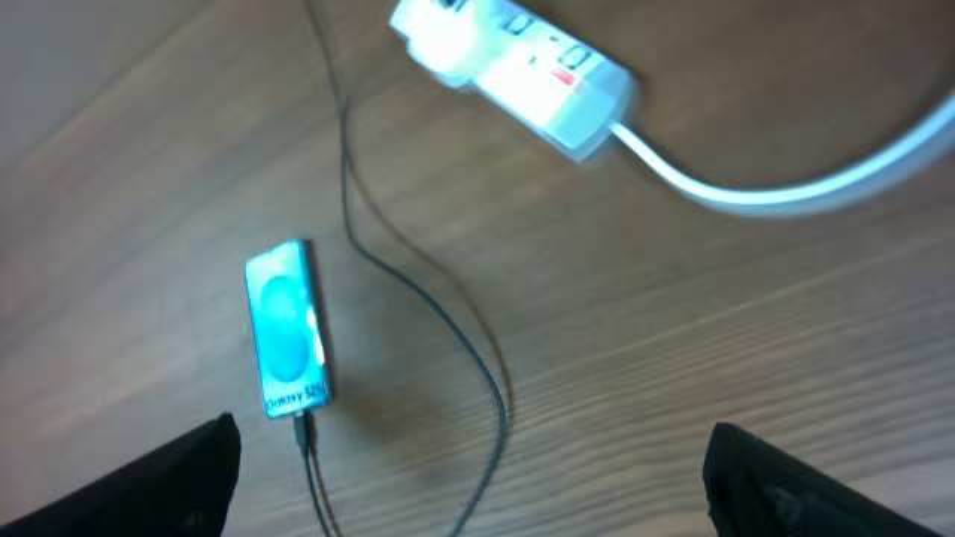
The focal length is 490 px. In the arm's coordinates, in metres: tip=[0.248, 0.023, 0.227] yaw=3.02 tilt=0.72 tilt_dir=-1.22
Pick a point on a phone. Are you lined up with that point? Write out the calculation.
Phone: at (279, 270)
Going straight down, the gripper lands at: (610, 389)
Gap right in the picture ~ -0.277 m
Gap up in the picture ~ 0.094 m
Picture right, in the arm's axes = (cos(yaw), sin(yaw)) = (cos(3.02), sin(3.02)) = (-0.993, 0.121)
Picture up, in the arm's axes = (-sin(yaw), cos(yaw)) = (-0.121, -0.993)
Move = gap right * picture right + gap up * picture up = -0.277 * (-0.993, 0.121) + 0.094 * (-0.121, -0.993) = (0.264, -0.127) m
Goal = tip + move = (0.248, 0.023) + (0.264, -0.127) = (0.512, -0.104) m
Distance to move = sqrt(0.264**2 + (-0.127)**2) = 0.293 m
Lined up (within 0.02 m)? 0.293 >= 0.02, so no
